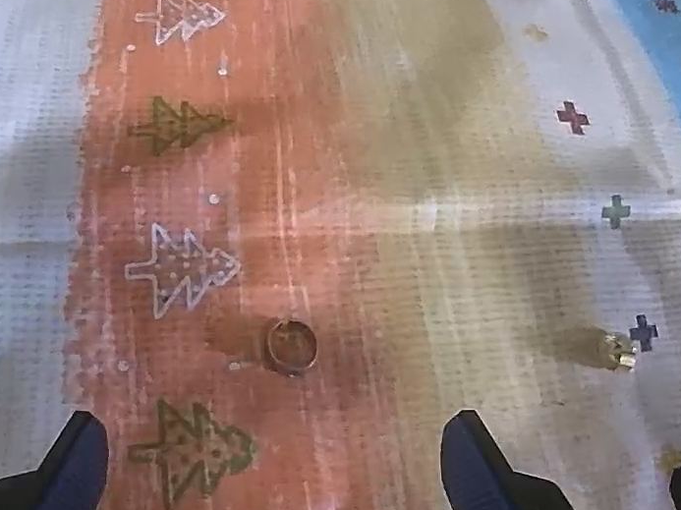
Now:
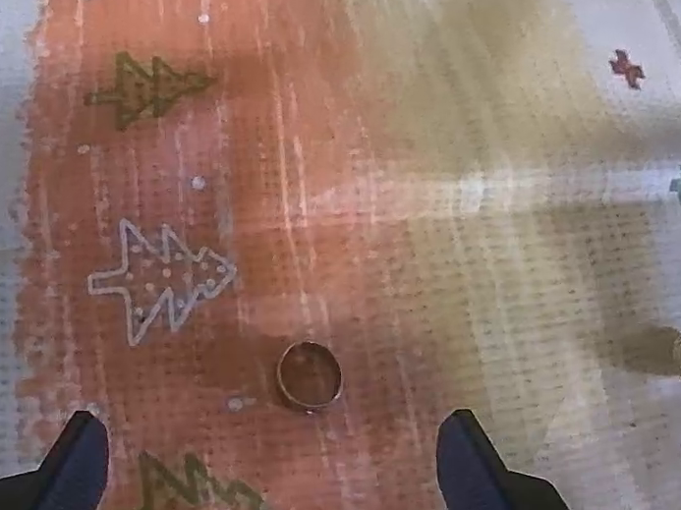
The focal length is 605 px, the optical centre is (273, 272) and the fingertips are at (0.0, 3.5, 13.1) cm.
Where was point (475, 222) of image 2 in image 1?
[429, 237]
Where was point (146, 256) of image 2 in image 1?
[171, 252]
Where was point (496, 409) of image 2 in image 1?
[441, 381]
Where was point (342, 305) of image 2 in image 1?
[320, 295]
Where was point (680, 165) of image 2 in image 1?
[612, 196]
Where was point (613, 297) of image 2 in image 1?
[545, 300]
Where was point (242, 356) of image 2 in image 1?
[241, 329]
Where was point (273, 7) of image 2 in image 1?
[278, 66]
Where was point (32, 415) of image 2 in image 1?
[75, 368]
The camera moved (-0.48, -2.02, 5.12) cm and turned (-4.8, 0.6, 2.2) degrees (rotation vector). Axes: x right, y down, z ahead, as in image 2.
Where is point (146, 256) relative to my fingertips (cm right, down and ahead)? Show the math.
In image 1: (171, 252)
Lens distortion: small
Without the rotation = (171, 252) rotated by (4.8, -0.6, -2.2) degrees = (162, 205)
Parallax in y = 205 - 256 = -51 px
Pixels from centre = 205 - 272 = -67 px
Depth = (focal length × move down - pixels from centre × move ahead) / parallax = (605 × (-2.02) - (-67) × 5.12) / (-51) = (-1222.1 - (-343.04)) / (-51) = -879.06 / (-51) = 17.2 cm
Right of the camera = (x - centre x) × depth / focal length = (146 - 273) × 17.2 / 605 = -3.6 cm
Down from the camera = (y - centre y) × depth / focal length = (256 - 272) × 17.2 / 605 = -0.5 cm
From the fingertips = (right, down, depth) - fingertips = (-3.6, -0.5, 17.2) - (0.0, 3.5, 13.1) = (-3.6, -4.0, 4.1) cm
Between the fingers? no
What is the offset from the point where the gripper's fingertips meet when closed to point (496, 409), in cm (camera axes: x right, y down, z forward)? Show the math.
In image 1: (441, 381)
Lens distortion: significant, but it mostly cancels in the depth
Without the rotation = (441, 381) rotated by (4.8, -0.6, -2.2) degrees = (435, 323)
Parallax in y = 323 - 409 = -86 px
Pixels from centre = 323 - 272 = 51 px
Depth = (focal length × move down - pixels from centre × move ahead) / parallax = (605 × (-2.02) - 51 × 5.12) / (-86) = (-1222.1 - 261.12) / (-86) = -1483.22 / (-86) = 17.2 cm
Right of the camera ≈ 6.8 cm
Down from the camera ≈ 4.2 cm
From the fingertips = (right, down, depth) - fingertips = (6.8, 4.2, 17.2) - (0.0, 3.5, 13.1) = (6.8, 0.7, 4.1) cm
Between the fingers? no
